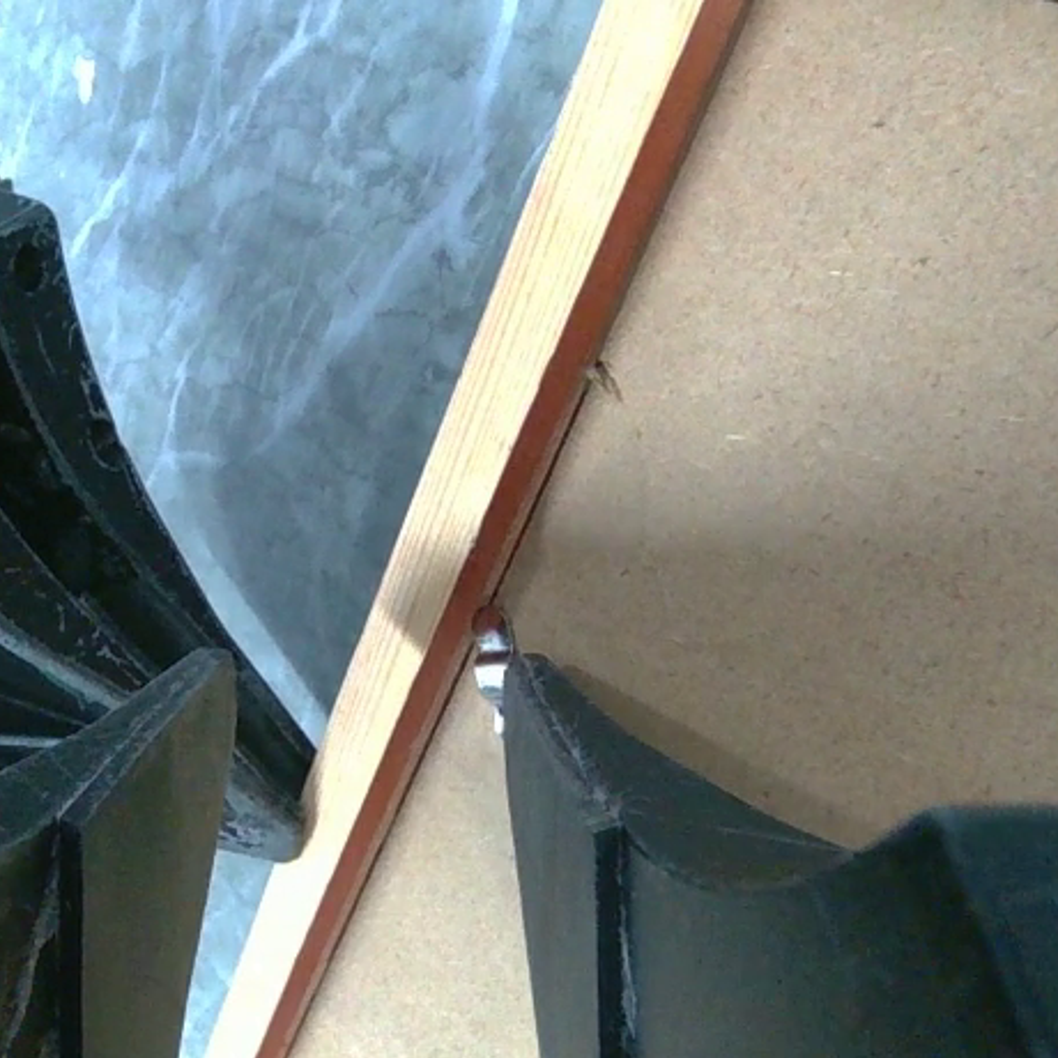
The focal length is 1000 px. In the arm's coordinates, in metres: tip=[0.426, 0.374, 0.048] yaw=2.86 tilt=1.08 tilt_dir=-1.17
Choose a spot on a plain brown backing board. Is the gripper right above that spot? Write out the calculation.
Plain brown backing board: pixel (939, 562)
Where the gripper would land: (436, 659)
Gap right in the image ≈ 0.070 m
Gap up in the image ≈ 0.021 m
Image right, in the arm's axes = (cos(yaw), sin(yaw)) = (cos(2.86), sin(2.86)) = (-0.961, 0.278)
Image up, in the arm's axes = (-sin(yaw), cos(yaw)) = (-0.278, -0.961)
Move = gap right × image right + gap up × image up = 0.070 × (-0.961, 0.278) + 0.021 × (-0.278, -0.961) = (-0.073, -0.001) m
Goal = tip + move = (0.426, 0.374) + (-0.073, -0.001) = (0.353, 0.373) m
Distance to move = √((-0.073)² + (-0.001)²) = 0.073 m
Lined up (within 0.02 m)? 0.073 ≥ 0.02, so no
